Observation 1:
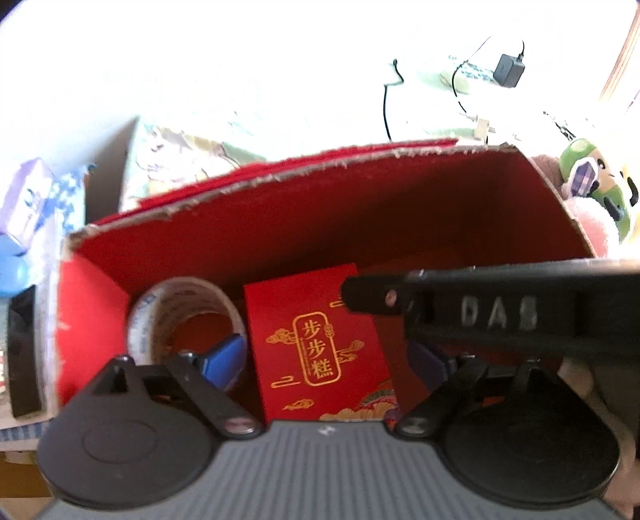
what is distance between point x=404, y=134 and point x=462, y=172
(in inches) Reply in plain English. As the crow flies, point x=404, y=134 to point x=462, y=172 is 8.7 inches.
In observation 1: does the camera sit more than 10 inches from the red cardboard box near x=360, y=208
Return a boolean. false
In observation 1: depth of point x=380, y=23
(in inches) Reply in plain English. The depth of point x=380, y=23 is 16.3 inches.
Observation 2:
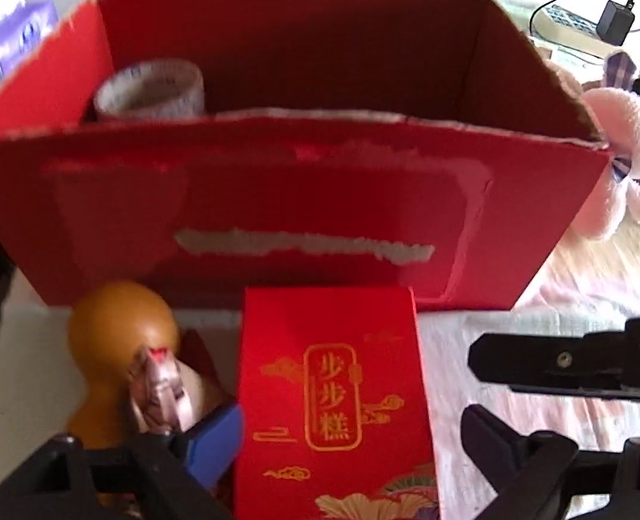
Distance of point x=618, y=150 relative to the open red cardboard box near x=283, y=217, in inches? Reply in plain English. The distance separating the open red cardboard box near x=283, y=217 and point x=618, y=150 is roughly 9.4 inches.
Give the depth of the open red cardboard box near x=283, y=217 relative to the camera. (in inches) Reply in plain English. Along the camera's viewing axis, the open red cardboard box near x=283, y=217 is 7.1 inches out.
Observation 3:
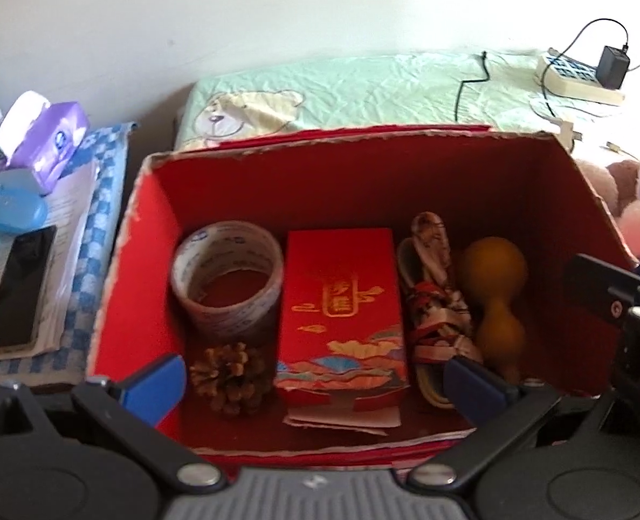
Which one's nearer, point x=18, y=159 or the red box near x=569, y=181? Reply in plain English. Out of point x=18, y=159 and the red box near x=569, y=181, closest to the camera is the red box near x=569, y=181.
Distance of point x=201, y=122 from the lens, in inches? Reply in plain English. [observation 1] Looking through the camera, point x=201, y=122 is about 14.2 inches away.
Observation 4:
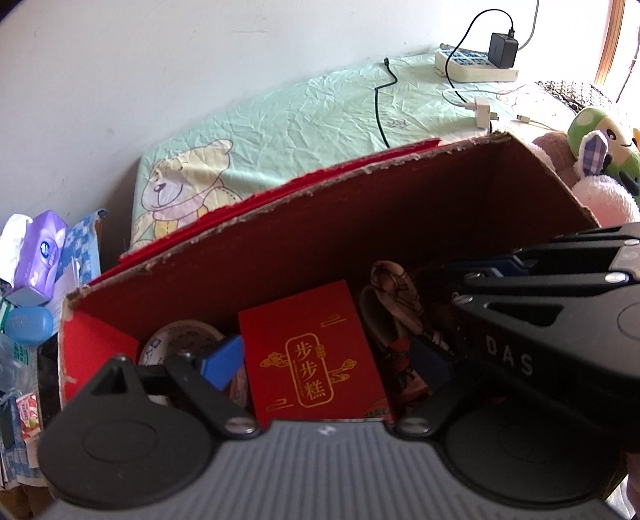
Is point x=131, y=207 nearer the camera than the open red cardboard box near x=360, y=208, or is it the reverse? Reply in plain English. Between point x=131, y=207 and the open red cardboard box near x=360, y=208, the lens is nearest to the open red cardboard box near x=360, y=208.
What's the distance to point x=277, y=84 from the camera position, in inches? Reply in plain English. Point x=277, y=84 lies at roughly 17.9 inches from the camera.
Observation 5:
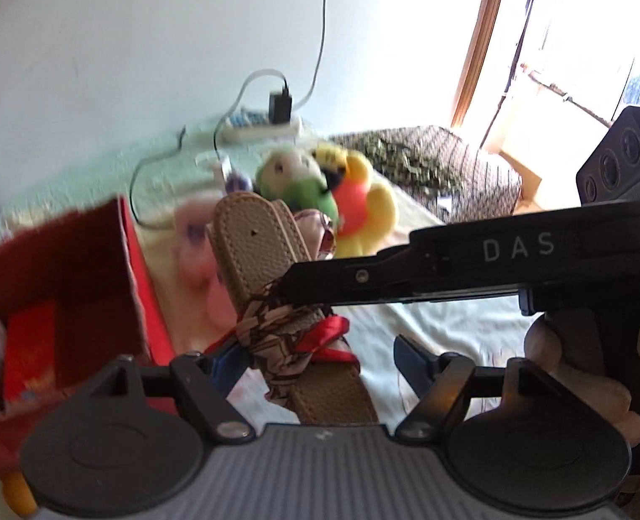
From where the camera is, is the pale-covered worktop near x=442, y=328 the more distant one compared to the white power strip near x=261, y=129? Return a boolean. false
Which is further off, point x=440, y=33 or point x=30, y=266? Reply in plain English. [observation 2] As for point x=440, y=33 and point x=30, y=266, the farther away is point x=440, y=33.
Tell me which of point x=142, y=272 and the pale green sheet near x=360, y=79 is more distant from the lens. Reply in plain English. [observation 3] Ranking point x=142, y=272 and the pale green sheet near x=360, y=79 by depth, the farther comes out as the pale green sheet near x=360, y=79.
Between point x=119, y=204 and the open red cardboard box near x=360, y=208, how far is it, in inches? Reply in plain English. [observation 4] Measured in 3D, the distance from the open red cardboard box near x=360, y=208 to point x=119, y=204 is 21.6 inches.
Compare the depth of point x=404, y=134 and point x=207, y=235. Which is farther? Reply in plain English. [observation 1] Comparing point x=404, y=134 with point x=207, y=235, the object at greater depth is point x=404, y=134.
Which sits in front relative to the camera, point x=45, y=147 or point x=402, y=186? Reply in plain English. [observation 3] For point x=45, y=147 versus point x=402, y=186, closer to the camera is point x=402, y=186.
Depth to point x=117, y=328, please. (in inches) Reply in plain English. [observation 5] The camera sees point x=117, y=328 at a depth of 11.8 inches.
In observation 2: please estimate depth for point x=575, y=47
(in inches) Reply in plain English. The estimated depth of point x=575, y=47 from the camera is 20.8 inches.
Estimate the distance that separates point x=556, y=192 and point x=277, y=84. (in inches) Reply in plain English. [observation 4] The straight-line distance between point x=556, y=192 and point x=277, y=84 is 19.0 inches.
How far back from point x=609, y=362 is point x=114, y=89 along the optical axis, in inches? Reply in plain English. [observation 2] The depth offset of point x=114, y=89 relative to point x=609, y=362 is 8.3 inches.
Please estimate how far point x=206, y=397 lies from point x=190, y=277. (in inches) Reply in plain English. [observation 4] Going straight from point x=206, y=397 to point x=190, y=277 covers 3.8 inches.
